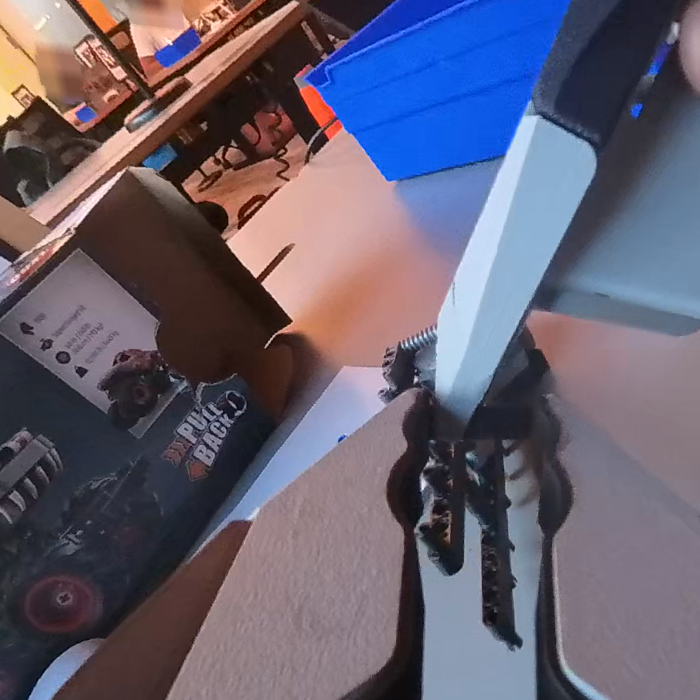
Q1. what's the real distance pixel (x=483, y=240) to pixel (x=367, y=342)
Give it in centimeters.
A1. I'd say 28.5 centimeters.

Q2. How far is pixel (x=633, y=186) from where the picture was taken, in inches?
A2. The depth is 4.7 inches.

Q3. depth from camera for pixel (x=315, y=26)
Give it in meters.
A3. About 3.794 meters from the camera.

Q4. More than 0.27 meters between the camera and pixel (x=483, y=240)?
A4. no

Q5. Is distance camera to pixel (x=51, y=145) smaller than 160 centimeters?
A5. no

